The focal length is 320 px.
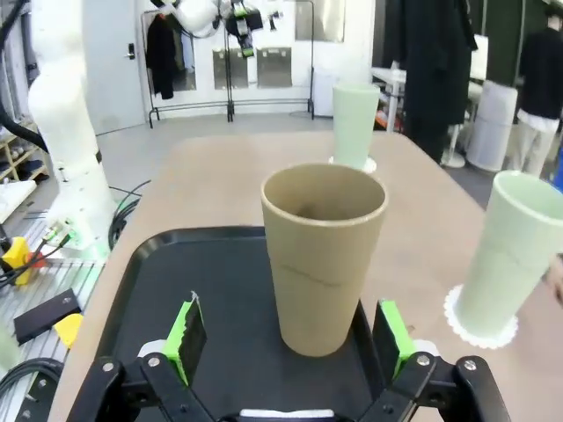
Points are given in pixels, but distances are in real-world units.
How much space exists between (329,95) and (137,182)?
238.0 centimetres

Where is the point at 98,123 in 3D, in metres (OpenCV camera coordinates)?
(-2.399, -1.229, 3.464)

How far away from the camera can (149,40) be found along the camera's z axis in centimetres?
300.4

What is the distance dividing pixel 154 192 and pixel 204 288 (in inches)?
10.50

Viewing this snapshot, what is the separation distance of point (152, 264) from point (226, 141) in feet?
1.423

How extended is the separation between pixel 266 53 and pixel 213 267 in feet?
11.990

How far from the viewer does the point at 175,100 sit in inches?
139.83

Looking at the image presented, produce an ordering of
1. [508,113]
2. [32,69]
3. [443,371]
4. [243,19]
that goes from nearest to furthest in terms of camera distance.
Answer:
[443,371] < [243,19] < [508,113] < [32,69]

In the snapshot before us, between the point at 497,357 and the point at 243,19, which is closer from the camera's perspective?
the point at 497,357

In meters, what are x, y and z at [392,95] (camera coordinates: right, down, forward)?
(0.966, -1.125, 2.632)

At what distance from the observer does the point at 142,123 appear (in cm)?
361.0

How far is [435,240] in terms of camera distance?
1.363 ft

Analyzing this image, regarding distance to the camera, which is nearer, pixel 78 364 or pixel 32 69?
pixel 78 364

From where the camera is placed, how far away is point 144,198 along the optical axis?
1.674 ft

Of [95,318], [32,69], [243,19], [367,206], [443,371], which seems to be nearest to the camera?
[443,371]

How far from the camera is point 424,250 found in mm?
400

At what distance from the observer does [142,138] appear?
318.5 centimetres

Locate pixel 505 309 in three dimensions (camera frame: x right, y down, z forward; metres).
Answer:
(0.207, 0.084, 0.243)

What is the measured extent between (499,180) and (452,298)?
0.501 feet

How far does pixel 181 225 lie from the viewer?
44.4 centimetres

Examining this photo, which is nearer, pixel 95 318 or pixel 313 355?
pixel 313 355

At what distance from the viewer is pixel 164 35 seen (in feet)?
9.806

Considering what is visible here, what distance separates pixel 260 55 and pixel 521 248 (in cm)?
379.7
